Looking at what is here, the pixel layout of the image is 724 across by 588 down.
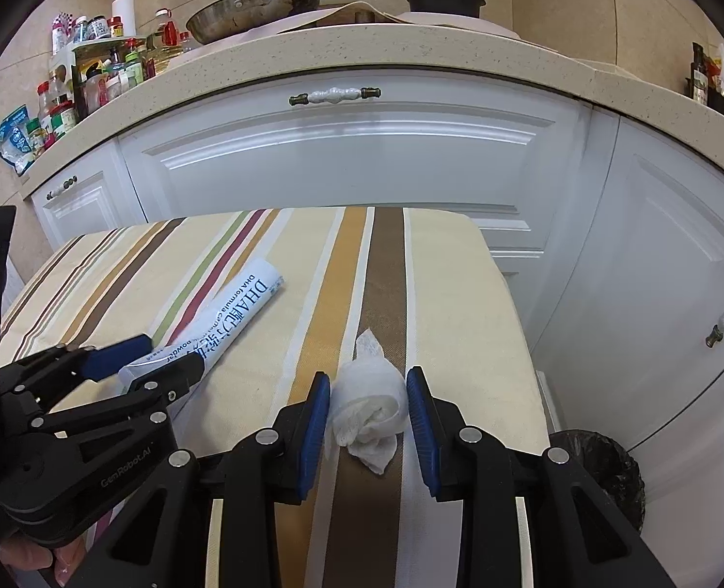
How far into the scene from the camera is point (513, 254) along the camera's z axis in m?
0.522

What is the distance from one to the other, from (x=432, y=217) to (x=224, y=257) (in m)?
0.208

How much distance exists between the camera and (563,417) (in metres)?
0.479

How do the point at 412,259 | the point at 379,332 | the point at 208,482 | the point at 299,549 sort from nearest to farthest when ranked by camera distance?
the point at 208,482 < the point at 299,549 < the point at 379,332 < the point at 412,259

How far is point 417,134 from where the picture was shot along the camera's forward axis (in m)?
0.378

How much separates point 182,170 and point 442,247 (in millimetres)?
427

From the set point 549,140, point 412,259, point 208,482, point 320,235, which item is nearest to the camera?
point 208,482

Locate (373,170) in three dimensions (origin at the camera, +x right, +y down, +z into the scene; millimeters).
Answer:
(17, -183, 416)

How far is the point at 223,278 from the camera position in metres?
0.236

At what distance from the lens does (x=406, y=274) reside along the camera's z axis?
22.2 cm

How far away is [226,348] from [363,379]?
0.098 m

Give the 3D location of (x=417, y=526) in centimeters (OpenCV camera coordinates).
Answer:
(2.3, 10.0, 9.7)

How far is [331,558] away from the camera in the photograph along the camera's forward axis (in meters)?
0.088

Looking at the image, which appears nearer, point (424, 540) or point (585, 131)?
point (424, 540)

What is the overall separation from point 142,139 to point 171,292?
341mm

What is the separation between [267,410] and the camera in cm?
14.5

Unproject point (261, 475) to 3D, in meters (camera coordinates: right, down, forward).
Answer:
(-0.025, 0.044, 0.060)

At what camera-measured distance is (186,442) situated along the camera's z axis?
5.04 inches

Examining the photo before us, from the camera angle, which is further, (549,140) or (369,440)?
(549,140)

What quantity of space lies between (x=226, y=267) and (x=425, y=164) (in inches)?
12.55

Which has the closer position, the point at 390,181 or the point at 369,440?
the point at 369,440

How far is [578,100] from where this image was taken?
302 millimetres

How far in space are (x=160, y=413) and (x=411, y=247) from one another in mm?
219
